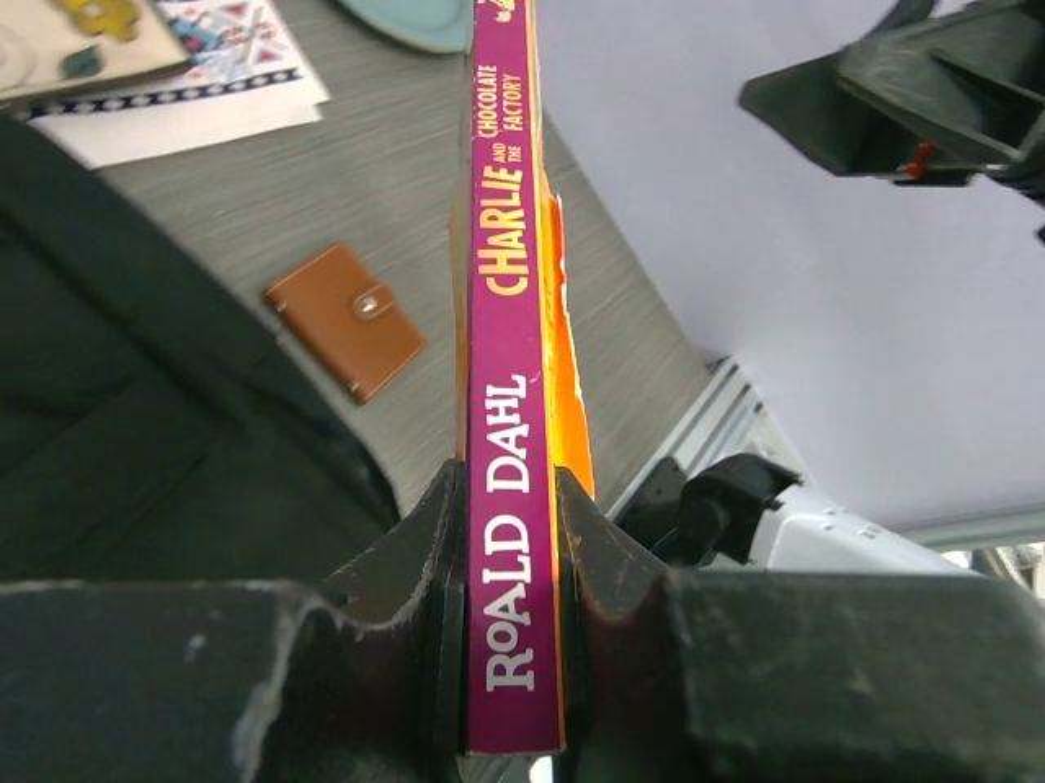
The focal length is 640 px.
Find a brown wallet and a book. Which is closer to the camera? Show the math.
Brown wallet: pixel (335, 305), depth: about 46.3 cm
Book: pixel (520, 406), depth: about 9.8 cm
Compare the depths: 9.8 < 46.3
Closer: book
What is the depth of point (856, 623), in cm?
3.3
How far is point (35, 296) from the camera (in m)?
0.297
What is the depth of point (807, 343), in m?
0.738
